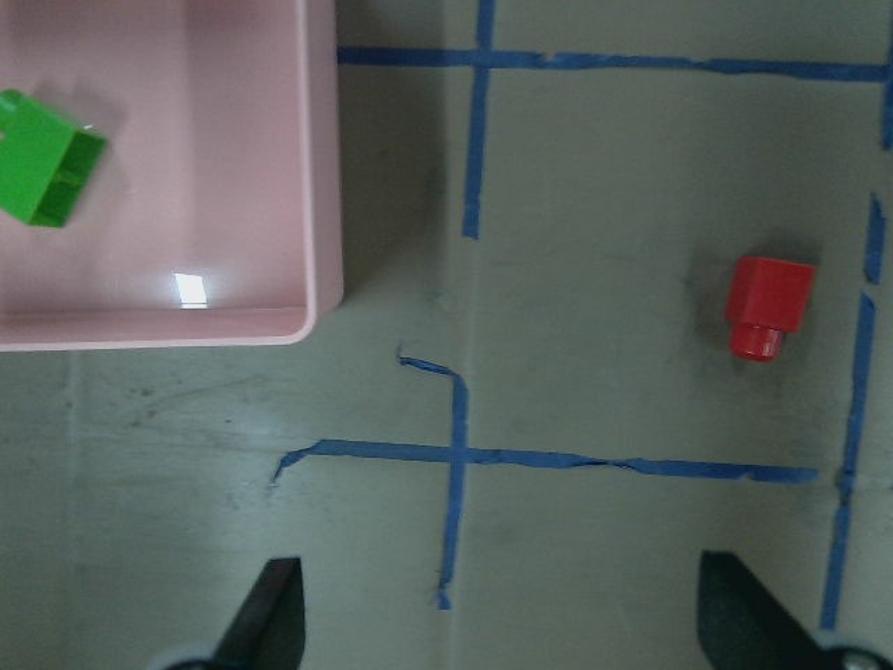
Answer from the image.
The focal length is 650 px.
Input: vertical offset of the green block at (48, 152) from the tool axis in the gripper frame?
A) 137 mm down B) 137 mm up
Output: B)
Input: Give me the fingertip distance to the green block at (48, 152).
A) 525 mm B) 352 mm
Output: B)
